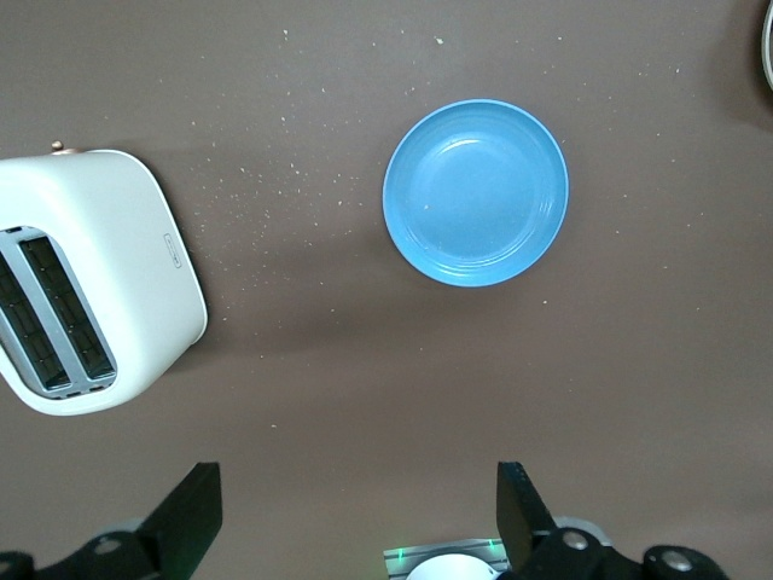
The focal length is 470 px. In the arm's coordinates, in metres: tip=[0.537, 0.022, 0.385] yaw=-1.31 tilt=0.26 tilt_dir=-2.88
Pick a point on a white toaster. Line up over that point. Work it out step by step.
White toaster: at (85, 277)
Where the gripper would land: (380, 231)
Error right in the picture: about -0.235 m
Error up in the picture: about 0.006 m (measured in the arm's xy plane; from this camera angle, the point appears below the landing spot)
Picture right, in the arm's axes = (cos(yaw), sin(yaw)) = (cos(-1.31), sin(-1.31)) = (0.258, -0.966)
Picture up, in the arm's axes = (-sin(yaw), cos(yaw)) = (0.966, 0.258)
Move = error right * picture right + error up * picture up = -0.235 * (0.258, -0.966) + 0.006 * (0.966, 0.258) = (-0.055, 0.229) m
Goal = tip + move = (0.537, 0.022) + (-0.055, 0.229) = (0.482, 0.251) m
Distance to move = sqrt((-0.055)^2 + 0.229^2) = 0.236 m
Already lined up (within 0.02 m)? 0.236 >= 0.02, so no
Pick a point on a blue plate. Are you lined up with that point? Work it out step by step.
Blue plate: at (476, 190)
Where the gripper would land: (380, 231)
Error right in the picture: about 0.106 m
Error up in the picture: about 0.044 m
Picture right, in the arm's axes = (cos(yaw), sin(yaw)) = (cos(-1.31), sin(-1.31)) = (0.258, -0.966)
Picture up, in the arm's axes = (-sin(yaw), cos(yaw)) = (0.966, 0.258)
Move = error right * picture right + error up * picture up = 0.106 * (0.258, -0.966) + 0.044 * (0.966, 0.258) = (0.070, -0.091) m
Goal = tip + move = (0.537, 0.022) + (0.070, -0.091) = (0.607, -0.069) m
Distance to move = sqrt(0.070^2 + (-0.091)^2) = 0.115 m
Lined up (within 0.02 m)? 0.115 >= 0.02, so no
